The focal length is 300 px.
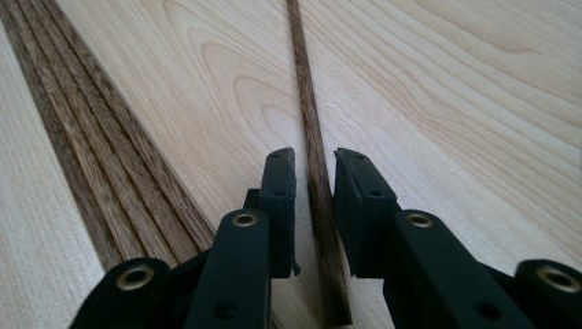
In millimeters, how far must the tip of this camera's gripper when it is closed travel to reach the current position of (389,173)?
30

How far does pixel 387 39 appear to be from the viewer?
153mm

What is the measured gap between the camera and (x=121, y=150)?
12.1 centimetres

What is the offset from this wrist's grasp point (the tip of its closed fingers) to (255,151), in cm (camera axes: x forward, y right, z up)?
(0.9, -2.3, 1.2)

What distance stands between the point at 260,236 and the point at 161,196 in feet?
0.207

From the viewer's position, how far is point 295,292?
0.096 metres

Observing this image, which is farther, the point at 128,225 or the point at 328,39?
the point at 328,39

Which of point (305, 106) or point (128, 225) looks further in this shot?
point (305, 106)

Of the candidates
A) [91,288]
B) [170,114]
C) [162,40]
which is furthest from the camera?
[162,40]

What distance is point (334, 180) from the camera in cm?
9.9

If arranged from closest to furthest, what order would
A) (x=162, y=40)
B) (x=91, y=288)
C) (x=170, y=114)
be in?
(x=91, y=288)
(x=170, y=114)
(x=162, y=40)

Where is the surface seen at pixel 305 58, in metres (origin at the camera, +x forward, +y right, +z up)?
(0.146, 0.007, 0.052)

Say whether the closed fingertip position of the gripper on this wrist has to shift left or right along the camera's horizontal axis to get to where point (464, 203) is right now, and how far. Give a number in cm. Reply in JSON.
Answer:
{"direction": "right", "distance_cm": 5.6}

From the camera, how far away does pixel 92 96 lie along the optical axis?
0.134 metres

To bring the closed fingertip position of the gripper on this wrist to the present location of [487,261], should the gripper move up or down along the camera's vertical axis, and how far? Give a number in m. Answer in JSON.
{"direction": "down", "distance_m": 0.027}

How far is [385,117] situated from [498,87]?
0.059 m

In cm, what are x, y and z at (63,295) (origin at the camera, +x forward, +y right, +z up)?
(9.6, -7.4, -4.3)

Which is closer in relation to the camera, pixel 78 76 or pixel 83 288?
pixel 83 288

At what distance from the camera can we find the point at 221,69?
0.143 metres

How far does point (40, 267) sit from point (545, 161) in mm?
192

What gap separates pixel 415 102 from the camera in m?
0.134

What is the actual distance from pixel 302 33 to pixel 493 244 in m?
0.127

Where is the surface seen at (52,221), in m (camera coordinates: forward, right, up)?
(0.108, -0.086, -0.021)

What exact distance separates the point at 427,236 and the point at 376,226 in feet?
0.041

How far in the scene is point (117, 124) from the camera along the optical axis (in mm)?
127

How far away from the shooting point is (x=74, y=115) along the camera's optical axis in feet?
0.422

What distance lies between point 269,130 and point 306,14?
7.9 centimetres
